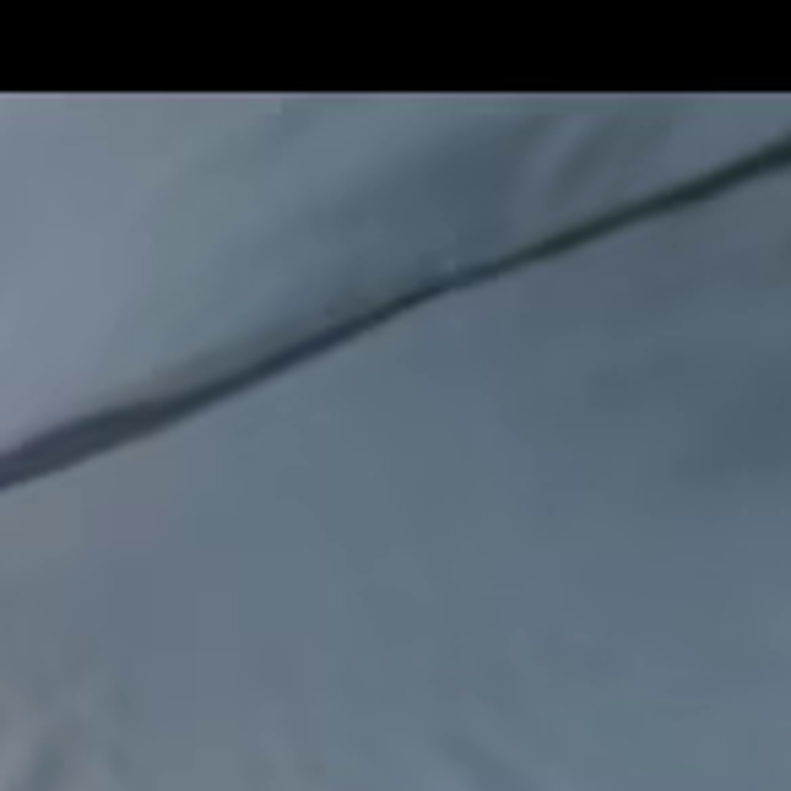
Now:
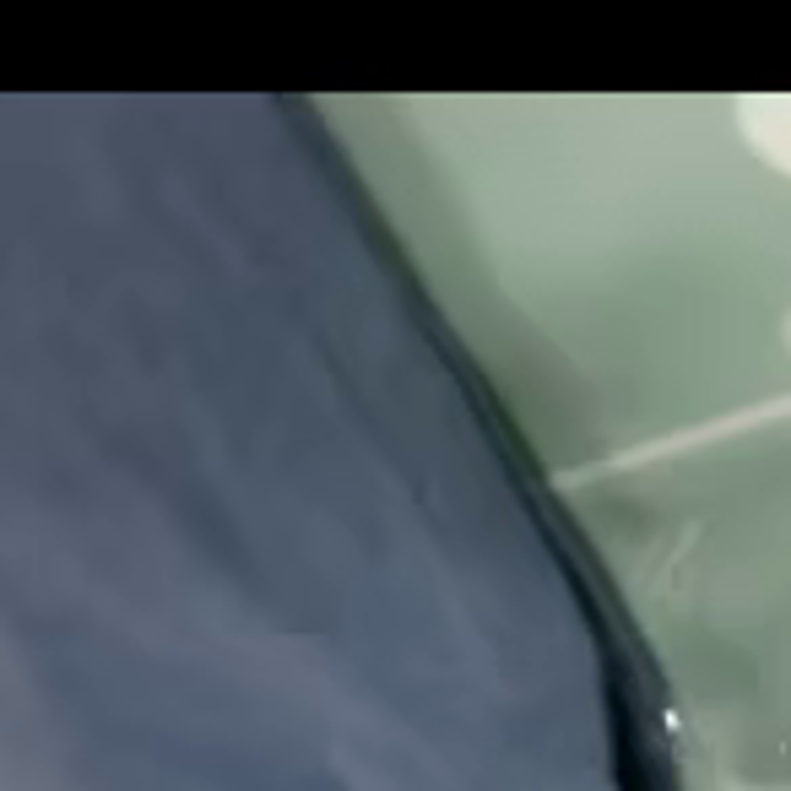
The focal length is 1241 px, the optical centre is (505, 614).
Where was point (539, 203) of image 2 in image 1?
out of view
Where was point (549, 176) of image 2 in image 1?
out of view
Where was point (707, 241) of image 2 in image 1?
out of view
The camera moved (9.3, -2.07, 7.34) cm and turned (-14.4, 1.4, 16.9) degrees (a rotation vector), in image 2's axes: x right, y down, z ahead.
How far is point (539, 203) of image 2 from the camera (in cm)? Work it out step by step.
Same point in image 1: out of view, so can't triangulate
Depth ≈ 14.0 cm
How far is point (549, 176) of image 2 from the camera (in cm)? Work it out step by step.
Same point in image 1: out of view, so can't triangulate
Depth ≈ 13.8 cm
